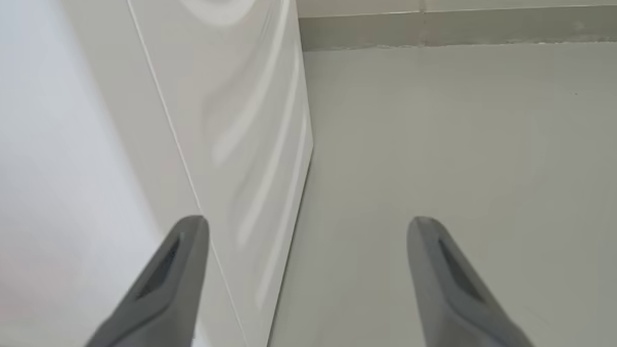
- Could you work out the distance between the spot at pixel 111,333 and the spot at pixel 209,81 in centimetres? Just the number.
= 29.0
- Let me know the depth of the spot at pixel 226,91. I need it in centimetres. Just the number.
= 37.9
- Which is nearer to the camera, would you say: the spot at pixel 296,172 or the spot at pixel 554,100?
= spot at pixel 296,172
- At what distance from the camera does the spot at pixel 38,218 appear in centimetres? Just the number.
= 28.9
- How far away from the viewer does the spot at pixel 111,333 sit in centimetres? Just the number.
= 7.2
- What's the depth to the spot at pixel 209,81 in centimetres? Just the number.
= 34.6
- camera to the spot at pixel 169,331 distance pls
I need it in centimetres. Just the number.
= 7.7
